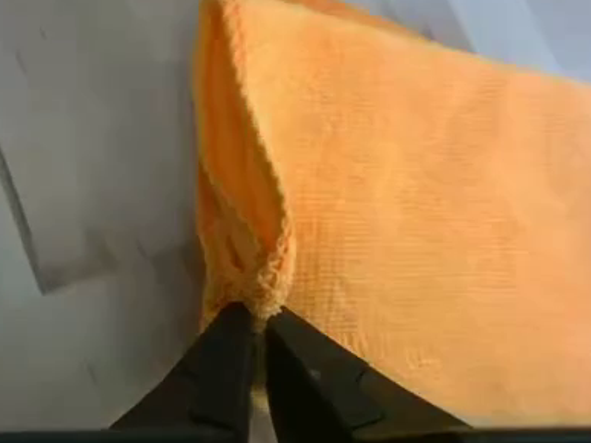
The distance from the camera to pixel (78,274) comes out to 4 inches.
The distance from the camera to pixel (81,61) comes out to 5 inches.
The distance from the camera to pixel (393,359) comes out to 5 inches.
The distance from the camera to pixel (457,52) comes out to 6 inches.
The distance from the camera to pixel (306,402) comes out to 3 inches.
The distance from the camera to pixel (242,387) comes out to 3 inches.
